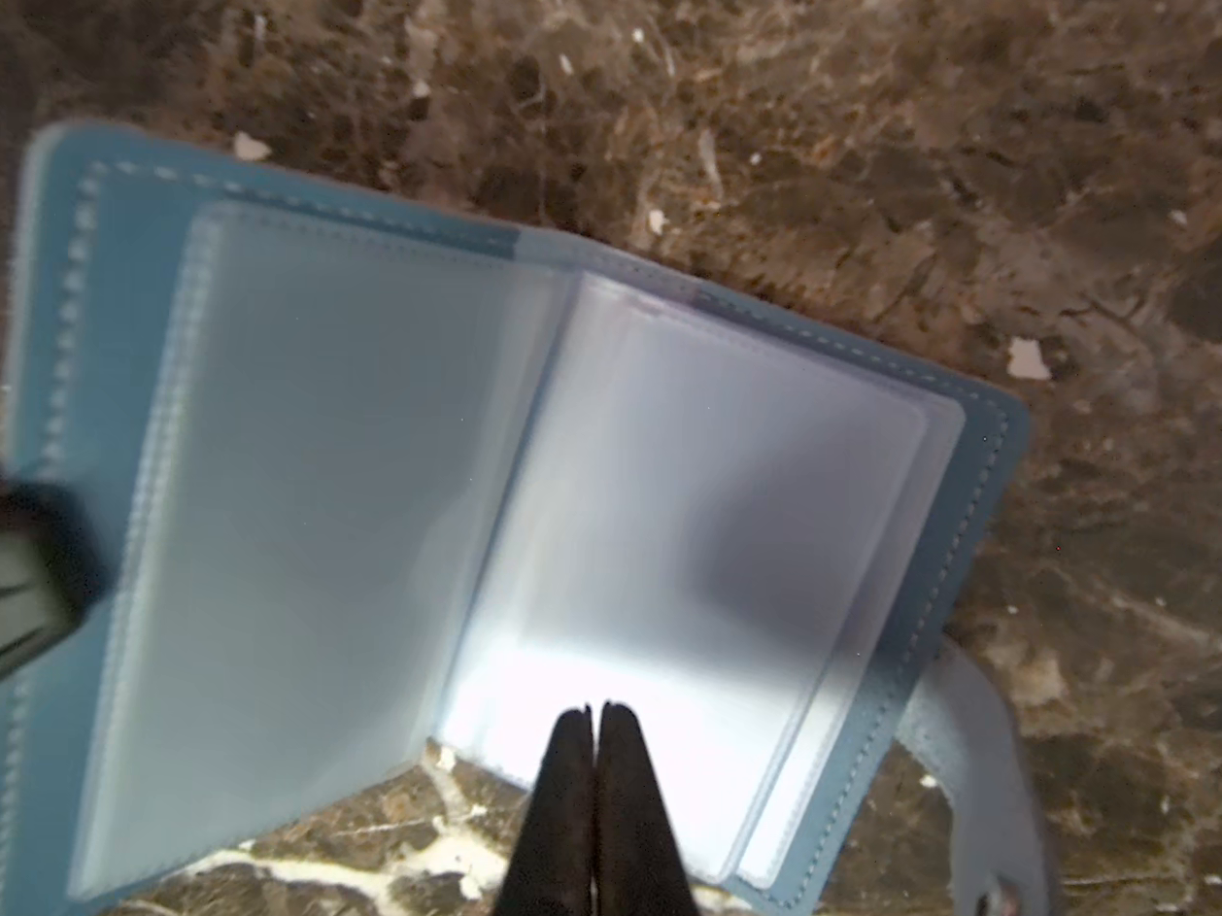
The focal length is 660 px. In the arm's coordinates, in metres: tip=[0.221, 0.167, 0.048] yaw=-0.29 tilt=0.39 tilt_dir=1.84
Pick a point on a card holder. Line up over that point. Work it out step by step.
Card holder: at (709, 552)
Spot straight below the gripper: (620, 619)
Offset right in the image: about 0.017 m
Offset up in the image: about 0.016 m
Image right, in the arm's axes = (cos(yaw), sin(yaw)) = (cos(-0.29), sin(-0.29)) = (0.958, -0.286)
Image up, in the arm's axes = (-sin(yaw), cos(yaw)) = (0.286, 0.958)
Move = offset right * image right + offset up * image up = 0.017 * (0.958, -0.286) + 0.016 * (0.286, 0.958) = (0.021, 0.010) m
New position = tip + move = (0.221, 0.167) + (0.021, 0.010) = (0.242, 0.177) m
Distance to move = sqrt(0.021^2 + 0.010^2) = 0.023 m
Lined up to begin with (within 0.02 m)? 0.023 >= 0.02, so no
